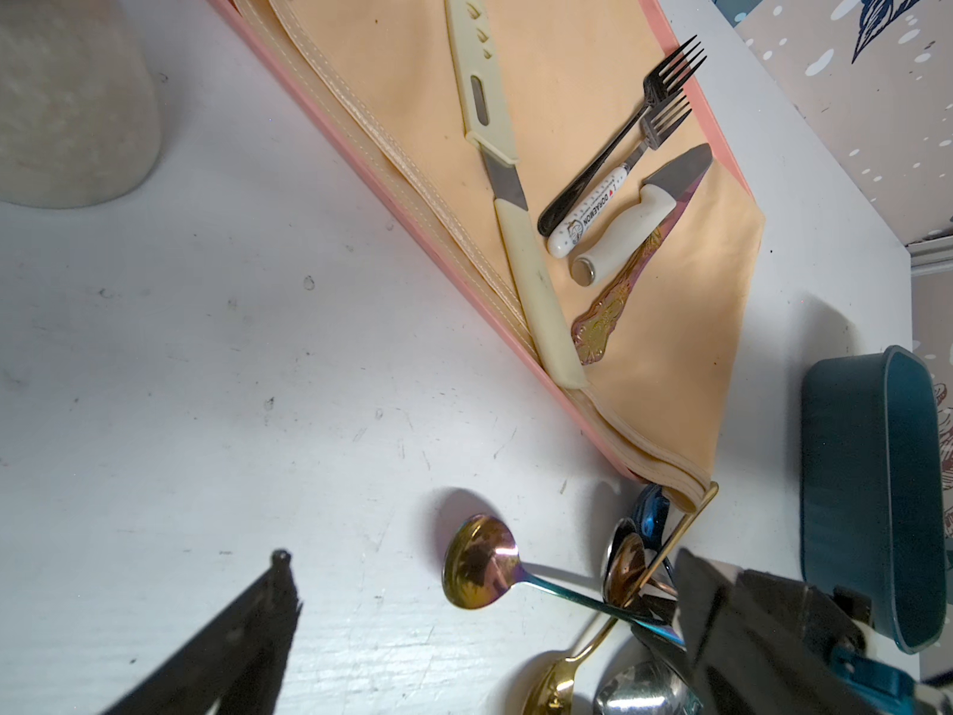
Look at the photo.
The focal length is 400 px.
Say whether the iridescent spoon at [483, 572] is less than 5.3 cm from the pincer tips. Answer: no
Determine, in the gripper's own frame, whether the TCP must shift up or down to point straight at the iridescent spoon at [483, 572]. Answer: down
